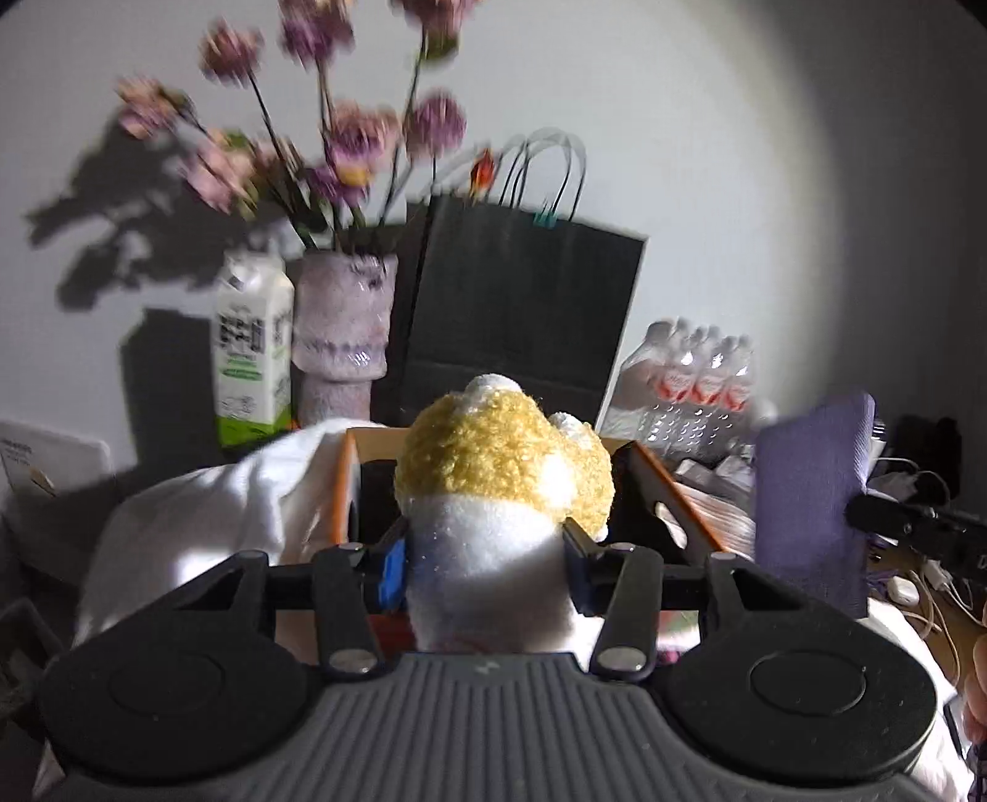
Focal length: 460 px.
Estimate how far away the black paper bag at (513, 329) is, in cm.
56.3
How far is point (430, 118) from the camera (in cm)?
36.9
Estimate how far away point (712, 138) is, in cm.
53.5
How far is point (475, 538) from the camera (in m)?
0.118
